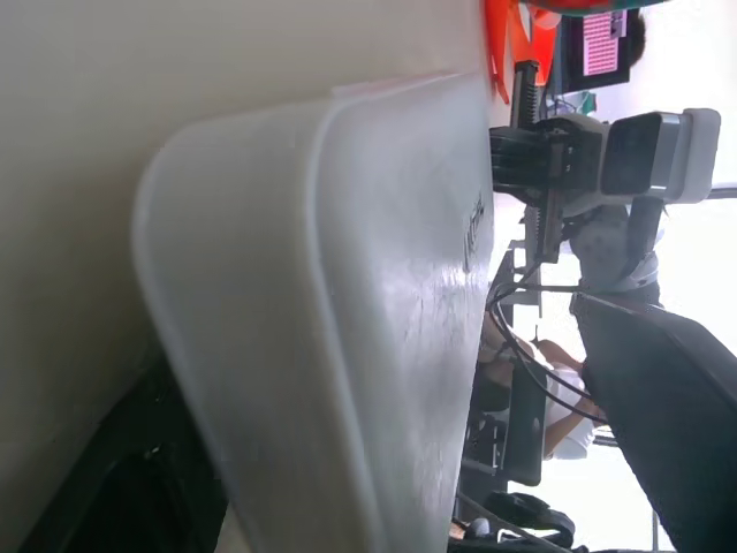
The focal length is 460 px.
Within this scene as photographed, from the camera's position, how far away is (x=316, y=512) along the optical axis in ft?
0.205

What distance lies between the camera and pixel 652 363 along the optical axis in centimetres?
7.3

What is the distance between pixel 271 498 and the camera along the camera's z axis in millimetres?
64

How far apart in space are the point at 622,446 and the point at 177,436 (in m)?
0.076

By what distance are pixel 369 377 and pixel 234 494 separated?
27mm

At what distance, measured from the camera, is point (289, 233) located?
53mm

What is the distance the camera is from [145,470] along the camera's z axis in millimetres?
58

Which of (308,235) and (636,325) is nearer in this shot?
(308,235)

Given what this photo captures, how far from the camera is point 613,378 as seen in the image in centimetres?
8.6

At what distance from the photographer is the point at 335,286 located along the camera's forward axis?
0.057 meters

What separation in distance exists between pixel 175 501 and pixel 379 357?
3.4 cm

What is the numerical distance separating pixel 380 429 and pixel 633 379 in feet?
0.156

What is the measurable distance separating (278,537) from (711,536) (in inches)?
2.37

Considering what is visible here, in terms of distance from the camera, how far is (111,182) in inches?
2.73

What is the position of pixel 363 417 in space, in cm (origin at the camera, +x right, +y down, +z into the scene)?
(-0.1, 1.9, 6.1)

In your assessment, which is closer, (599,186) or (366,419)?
(366,419)

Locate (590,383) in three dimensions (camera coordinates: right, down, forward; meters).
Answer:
(0.047, 0.022, 0.095)

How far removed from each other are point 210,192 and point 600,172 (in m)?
0.242

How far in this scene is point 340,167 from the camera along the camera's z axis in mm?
57

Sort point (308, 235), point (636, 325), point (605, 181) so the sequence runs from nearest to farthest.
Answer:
point (308, 235)
point (636, 325)
point (605, 181)

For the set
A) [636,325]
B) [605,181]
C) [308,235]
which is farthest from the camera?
[605,181]

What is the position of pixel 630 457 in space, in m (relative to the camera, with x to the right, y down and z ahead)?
(0.046, 0.032, 0.079)

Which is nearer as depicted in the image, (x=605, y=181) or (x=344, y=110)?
(x=344, y=110)
